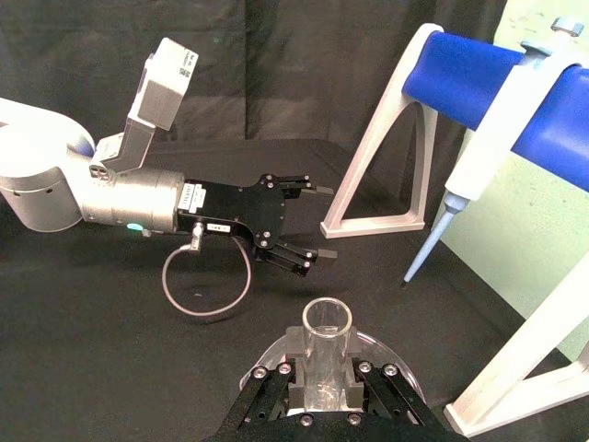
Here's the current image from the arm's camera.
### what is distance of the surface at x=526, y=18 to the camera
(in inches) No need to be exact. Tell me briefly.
The camera is separated from the surface at x=526, y=18 by 26 in.

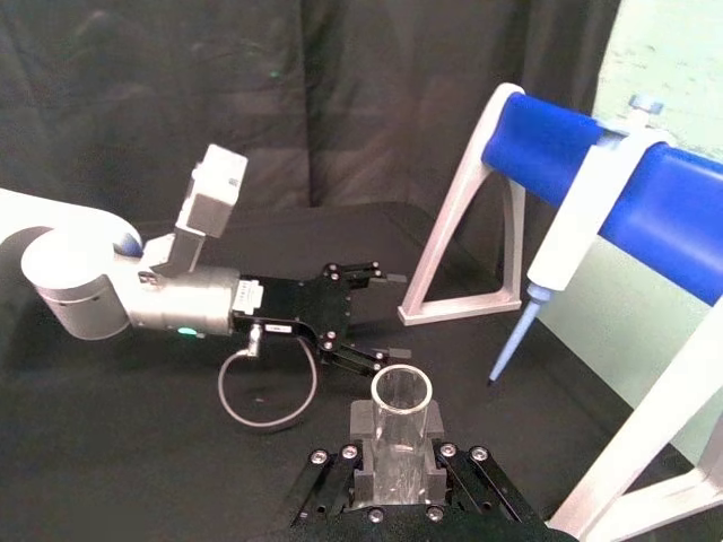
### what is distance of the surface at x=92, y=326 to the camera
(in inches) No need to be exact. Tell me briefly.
The camera is separated from the surface at x=92, y=326 by 14 in.

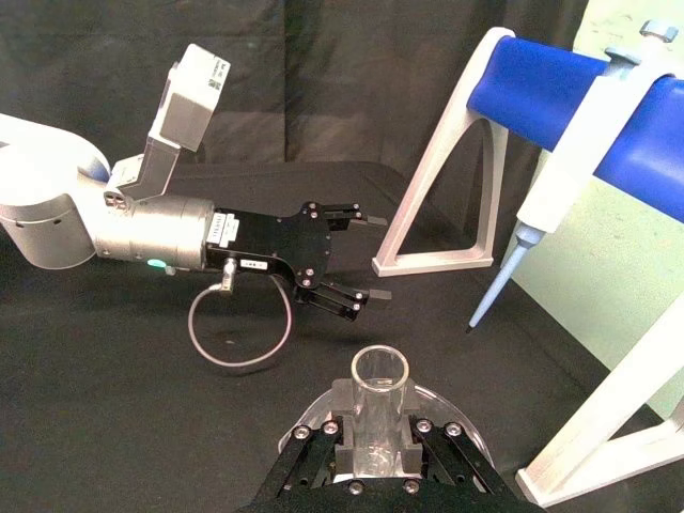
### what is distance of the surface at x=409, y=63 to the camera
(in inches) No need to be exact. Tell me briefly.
The camera is separated from the surface at x=409, y=63 by 28 in.

